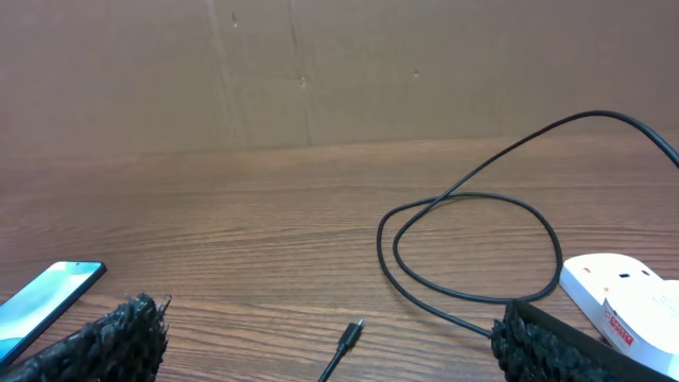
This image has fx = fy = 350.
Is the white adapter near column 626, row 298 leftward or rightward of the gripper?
Right
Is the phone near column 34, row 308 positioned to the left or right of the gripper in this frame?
Left
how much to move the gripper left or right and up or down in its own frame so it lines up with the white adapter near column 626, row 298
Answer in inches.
8.1 in to the right; 3.9 in down
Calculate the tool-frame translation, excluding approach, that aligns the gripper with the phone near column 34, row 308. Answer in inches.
12.3 in to the left; 7.3 in down
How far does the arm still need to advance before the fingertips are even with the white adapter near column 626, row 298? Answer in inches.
4.6 in
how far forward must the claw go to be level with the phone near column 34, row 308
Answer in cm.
19.5 cm
